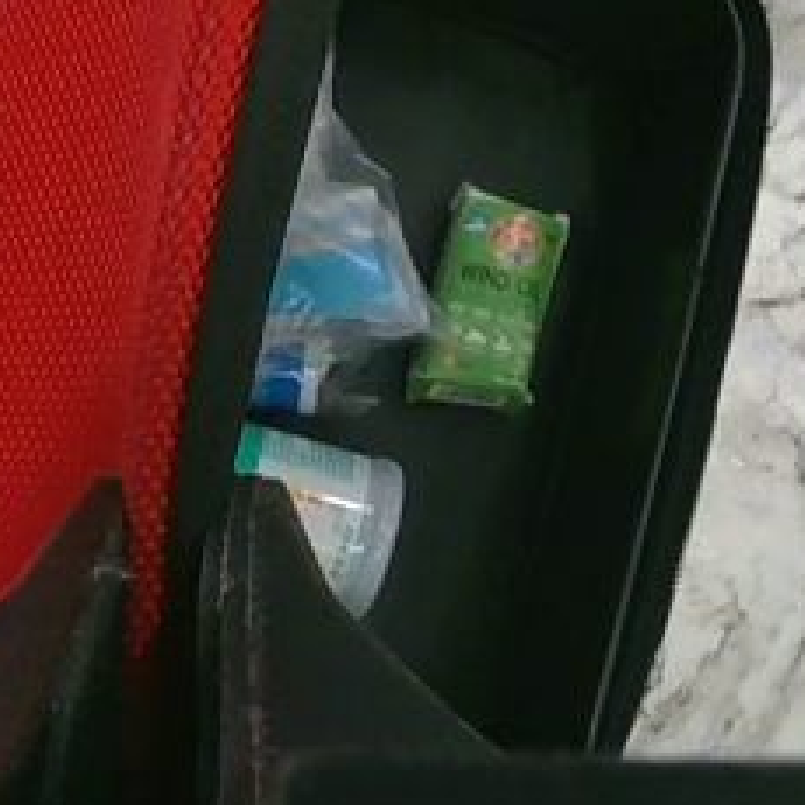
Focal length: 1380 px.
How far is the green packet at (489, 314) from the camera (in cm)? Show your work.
Real span ≈ 6.1 cm
Opposite edges: (466, 404), (518, 204)
Span in the image = √((518 - 466)² + (404 - 204)²) = 207 px
Depth = focal length × real span / span in the image = 1380 × 6.1 / 207 = 40.7 cm
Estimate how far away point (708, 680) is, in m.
0.417
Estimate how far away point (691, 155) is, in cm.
36.7
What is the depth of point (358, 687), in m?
0.089
